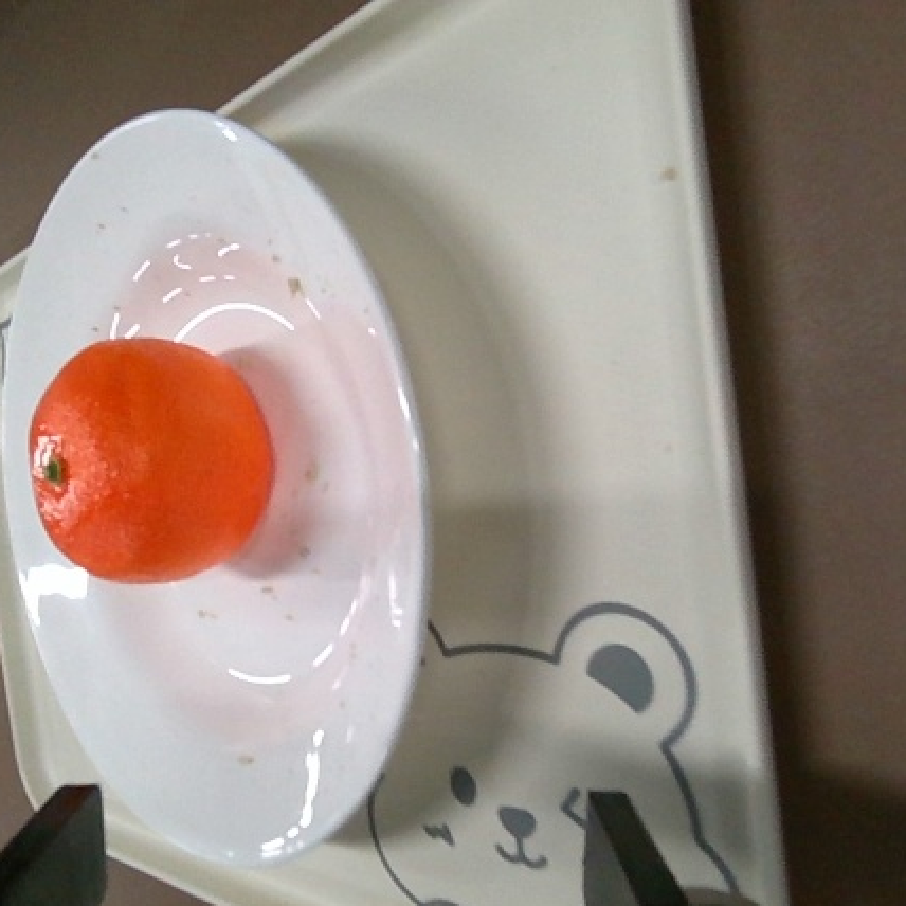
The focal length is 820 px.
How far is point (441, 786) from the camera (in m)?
0.225
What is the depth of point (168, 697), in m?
0.292
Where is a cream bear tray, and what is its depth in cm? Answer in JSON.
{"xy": [500, 147], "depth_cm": 19.4}
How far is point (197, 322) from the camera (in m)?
0.262
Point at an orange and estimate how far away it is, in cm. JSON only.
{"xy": [149, 435], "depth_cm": 20.6}
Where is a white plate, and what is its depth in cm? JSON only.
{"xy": [233, 697], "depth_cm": 26.8}
